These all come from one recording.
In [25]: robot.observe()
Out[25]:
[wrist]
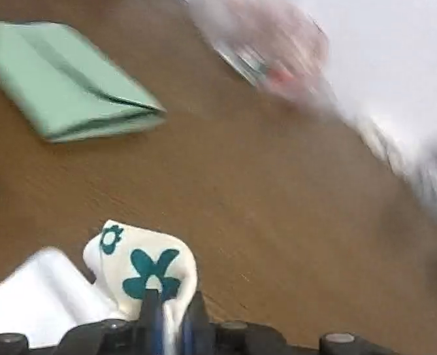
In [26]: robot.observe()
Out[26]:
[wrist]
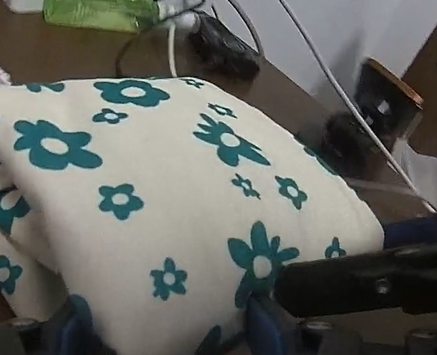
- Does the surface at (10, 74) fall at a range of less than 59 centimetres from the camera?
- Yes
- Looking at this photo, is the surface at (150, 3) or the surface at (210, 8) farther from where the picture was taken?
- The surface at (210, 8)
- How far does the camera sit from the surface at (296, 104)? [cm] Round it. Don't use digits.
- Thirty-nine centimetres
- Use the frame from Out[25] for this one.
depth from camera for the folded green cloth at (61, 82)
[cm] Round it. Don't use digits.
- Thirty-six centimetres
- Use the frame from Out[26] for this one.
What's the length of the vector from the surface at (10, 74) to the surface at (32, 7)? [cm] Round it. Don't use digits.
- Ten centimetres
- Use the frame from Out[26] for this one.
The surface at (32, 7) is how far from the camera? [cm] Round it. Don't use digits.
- Thirty-four centimetres
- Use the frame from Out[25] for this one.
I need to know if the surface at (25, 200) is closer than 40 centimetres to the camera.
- Yes
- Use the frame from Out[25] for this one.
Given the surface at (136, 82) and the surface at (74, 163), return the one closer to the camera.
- The surface at (74, 163)
